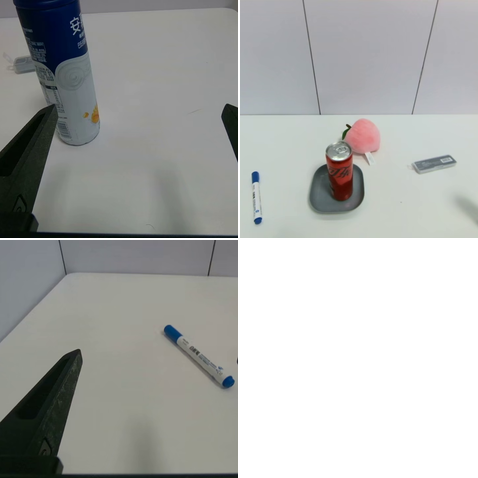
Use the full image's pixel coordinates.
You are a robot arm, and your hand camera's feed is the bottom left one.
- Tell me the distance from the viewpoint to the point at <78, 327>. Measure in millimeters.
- Close to 385 mm.
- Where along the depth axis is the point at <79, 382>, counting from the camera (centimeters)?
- 27.6 cm.
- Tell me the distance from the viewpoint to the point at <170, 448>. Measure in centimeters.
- Maybe 19.7 cm.
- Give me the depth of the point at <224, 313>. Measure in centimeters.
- Maybe 40.2 cm.
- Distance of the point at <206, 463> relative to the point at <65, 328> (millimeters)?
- Estimated: 306 mm.
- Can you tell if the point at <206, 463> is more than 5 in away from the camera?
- yes
